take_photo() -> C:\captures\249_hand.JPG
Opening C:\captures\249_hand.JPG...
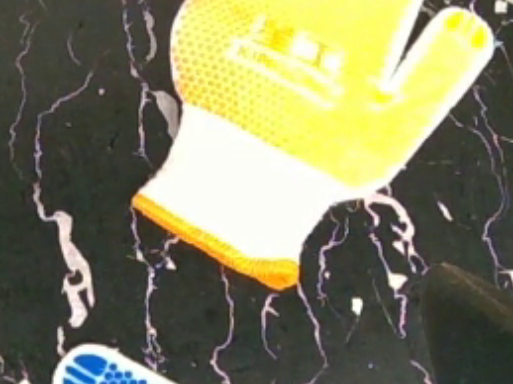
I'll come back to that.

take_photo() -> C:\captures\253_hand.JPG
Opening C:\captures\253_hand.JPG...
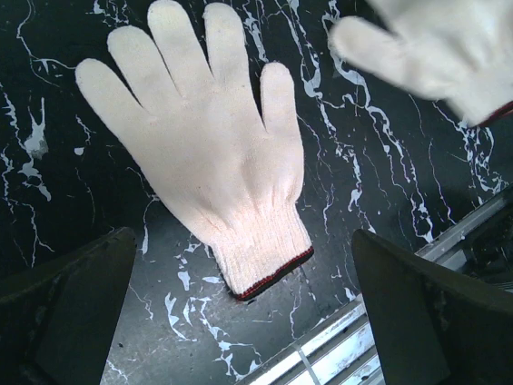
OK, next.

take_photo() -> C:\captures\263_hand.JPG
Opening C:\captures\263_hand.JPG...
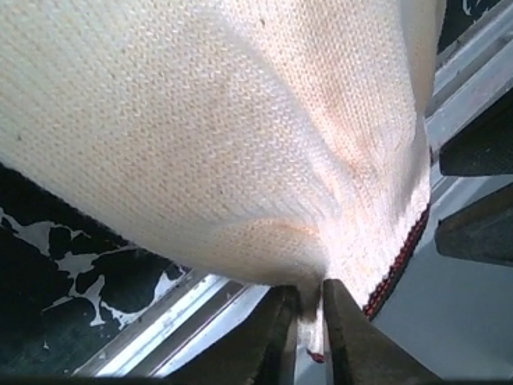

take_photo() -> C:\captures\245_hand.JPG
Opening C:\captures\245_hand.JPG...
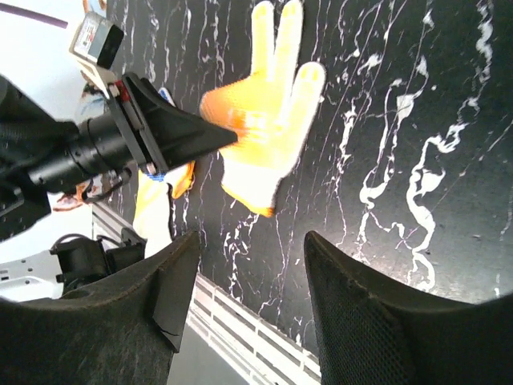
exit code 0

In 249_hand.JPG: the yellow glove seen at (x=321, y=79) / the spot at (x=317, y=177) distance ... 0.043 m
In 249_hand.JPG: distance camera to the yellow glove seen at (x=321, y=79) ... 0.344 m
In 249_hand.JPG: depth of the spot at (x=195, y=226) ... 0.338 m
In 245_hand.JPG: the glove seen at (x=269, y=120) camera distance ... 0.334 m
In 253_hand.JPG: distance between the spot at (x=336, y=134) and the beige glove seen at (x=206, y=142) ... 0.119 m
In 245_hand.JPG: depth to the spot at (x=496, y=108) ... 0.203 m
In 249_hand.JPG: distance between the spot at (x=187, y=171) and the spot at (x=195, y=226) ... 0.025 m
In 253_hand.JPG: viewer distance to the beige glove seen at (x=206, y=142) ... 0.254 m
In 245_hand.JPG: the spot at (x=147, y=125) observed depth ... 0.290 m
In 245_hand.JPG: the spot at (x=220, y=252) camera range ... 0.429 m
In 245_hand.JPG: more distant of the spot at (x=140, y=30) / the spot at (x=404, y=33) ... the spot at (x=140, y=30)
